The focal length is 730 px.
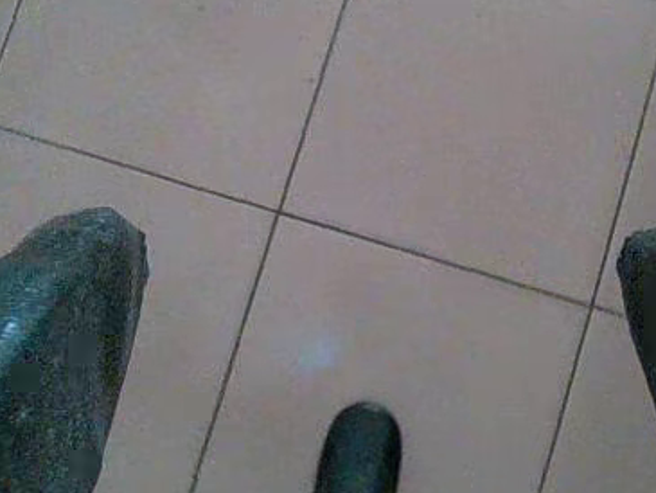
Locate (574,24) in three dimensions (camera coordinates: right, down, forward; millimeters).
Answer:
(237, -214, 682)

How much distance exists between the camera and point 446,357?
66.5 centimetres

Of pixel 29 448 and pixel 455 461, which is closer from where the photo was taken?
pixel 29 448

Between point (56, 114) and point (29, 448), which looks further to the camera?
point (56, 114)

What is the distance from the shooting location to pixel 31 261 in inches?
3.11

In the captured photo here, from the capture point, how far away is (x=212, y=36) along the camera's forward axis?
0.698 m

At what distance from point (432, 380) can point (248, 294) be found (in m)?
0.185

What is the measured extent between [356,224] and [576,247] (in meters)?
0.204

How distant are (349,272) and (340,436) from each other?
14.4 centimetres

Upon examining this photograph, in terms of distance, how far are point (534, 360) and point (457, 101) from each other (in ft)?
0.820

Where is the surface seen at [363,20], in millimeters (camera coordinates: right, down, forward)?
(35, -218, 692)

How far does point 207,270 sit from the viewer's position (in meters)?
0.682

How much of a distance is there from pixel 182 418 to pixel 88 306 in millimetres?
622

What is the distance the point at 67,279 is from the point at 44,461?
0.059ft

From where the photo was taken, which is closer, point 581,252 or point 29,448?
point 29,448

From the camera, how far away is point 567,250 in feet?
2.189

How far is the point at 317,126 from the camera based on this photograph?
68.6 cm

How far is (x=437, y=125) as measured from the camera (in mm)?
681

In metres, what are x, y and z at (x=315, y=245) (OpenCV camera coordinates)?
(-0.011, -0.002, 0.678)

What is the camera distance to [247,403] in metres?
0.673

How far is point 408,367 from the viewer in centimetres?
66.7
